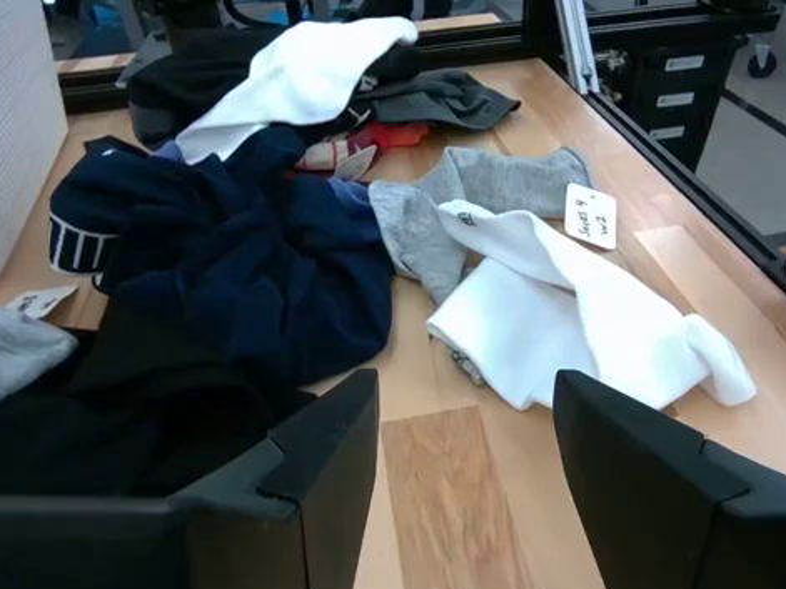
Suppose a toy car drives from the paper tag located at <589, 206> straight to the photo's right side. Does it have to cross the middle of the photo?
no
Is the paper tag located at <589, 206> in the direction the gripper goes when it moves right in the camera image?
yes
